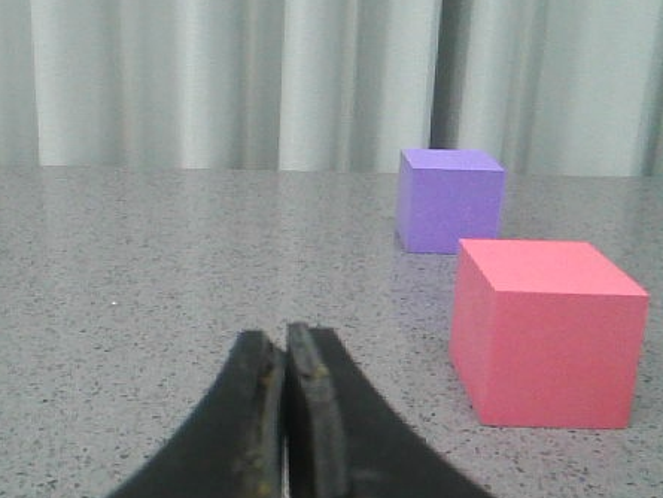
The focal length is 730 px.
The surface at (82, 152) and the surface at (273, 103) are 19 cm apart.
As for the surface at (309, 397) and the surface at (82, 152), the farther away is the surface at (82, 152).
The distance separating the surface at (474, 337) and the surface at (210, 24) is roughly 45 cm.
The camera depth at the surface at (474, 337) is 32 cm.
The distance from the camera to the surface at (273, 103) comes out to 70 cm.
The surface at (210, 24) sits 65 cm from the camera.
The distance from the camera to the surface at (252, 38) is 69 cm.
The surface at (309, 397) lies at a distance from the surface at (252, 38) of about 64 cm.
